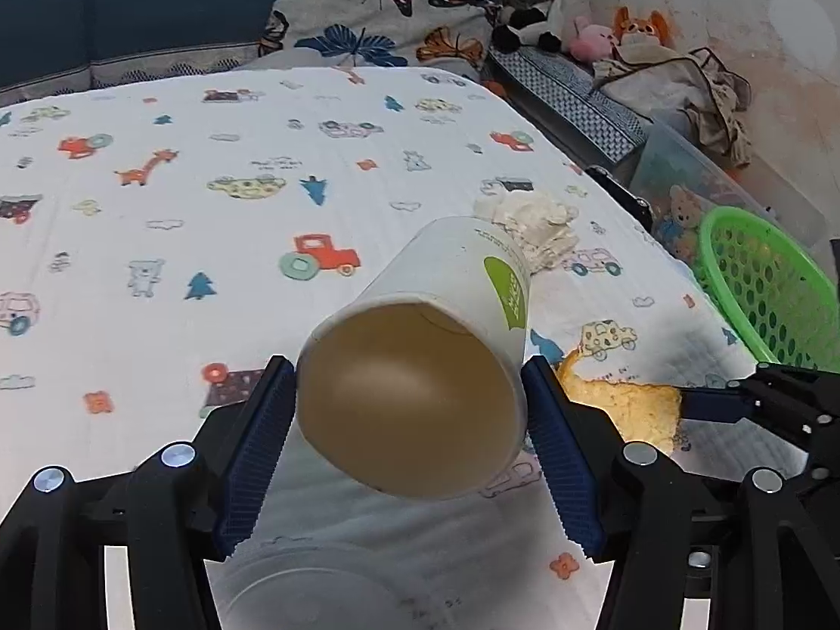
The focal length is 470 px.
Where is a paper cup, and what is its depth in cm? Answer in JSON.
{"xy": [407, 383], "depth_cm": 10.4}
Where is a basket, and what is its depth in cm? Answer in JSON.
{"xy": [773, 294], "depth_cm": 43.2}
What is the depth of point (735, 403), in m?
0.184
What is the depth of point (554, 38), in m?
1.125
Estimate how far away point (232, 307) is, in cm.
22.0
